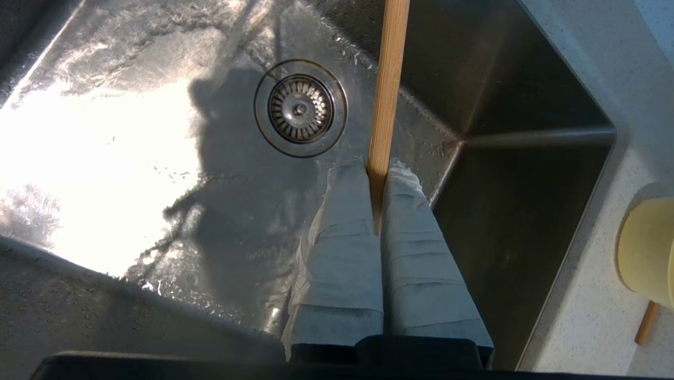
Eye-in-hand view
[request] Range to the counter located at (589,312)? Report lengths in centimeters.
[reply] 33.6 cm
[request] Using depth, how far is pixel (661,321) from the counter located at (589,312)? Report lengths in centimeters.
[reply] 12.9 cm
[request] farther from camera: pixel (661,321) or the pale yellow bowl located at (651,248)?
[reply] Pixel (661,321)
[request] Pixel (145,131) — depth? Report lengths in centimeters.
[reply] 35.3 cm
[request] Tell me the distance between the pale yellow bowl located at (651,248) and pixel (20,128). Report lengths in centimeters.
[reply] 59.0 cm
[request] How far is pixel (13,168) away from pixel (221,182)? Report lengths in centimeters.
[reply] 18.0 cm
[request] Tell me the distance from the viewpoint to pixel (20,128). Report lengths in centimeters.
[reply] 31.2 cm
[request] Pixel (608,84) is how far from pixel (144,25)? Report lengths in centimeters.
[reply] 45.1 cm
